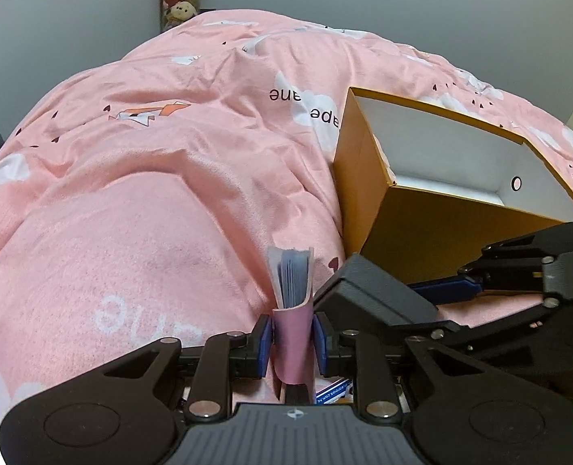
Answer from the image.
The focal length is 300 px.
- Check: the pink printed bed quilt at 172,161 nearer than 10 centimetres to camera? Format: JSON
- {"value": false}
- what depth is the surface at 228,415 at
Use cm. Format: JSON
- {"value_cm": 5.8}
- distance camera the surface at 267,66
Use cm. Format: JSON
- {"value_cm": 40.5}
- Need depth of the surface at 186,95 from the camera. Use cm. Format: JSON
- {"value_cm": 39.1}
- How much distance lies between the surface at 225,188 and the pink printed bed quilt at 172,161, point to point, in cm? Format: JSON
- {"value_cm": 4.7}
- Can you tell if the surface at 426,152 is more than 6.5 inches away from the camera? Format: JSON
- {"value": true}
